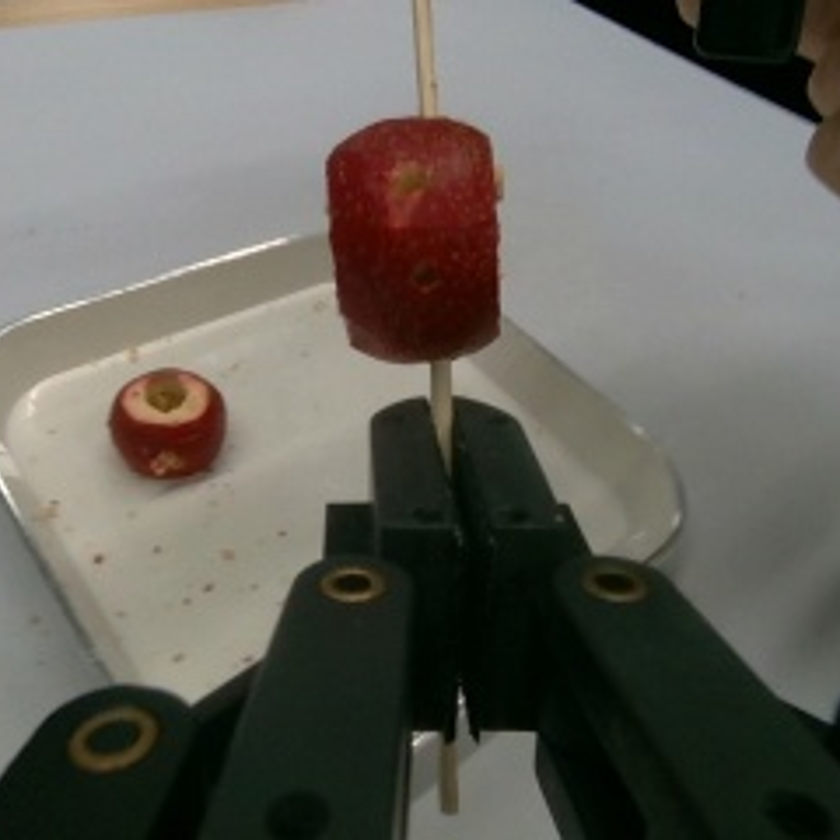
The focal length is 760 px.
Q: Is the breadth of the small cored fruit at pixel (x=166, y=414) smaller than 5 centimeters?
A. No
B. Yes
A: B
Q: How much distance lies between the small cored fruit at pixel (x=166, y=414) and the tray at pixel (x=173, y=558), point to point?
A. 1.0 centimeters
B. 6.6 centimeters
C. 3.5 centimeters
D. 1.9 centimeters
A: C
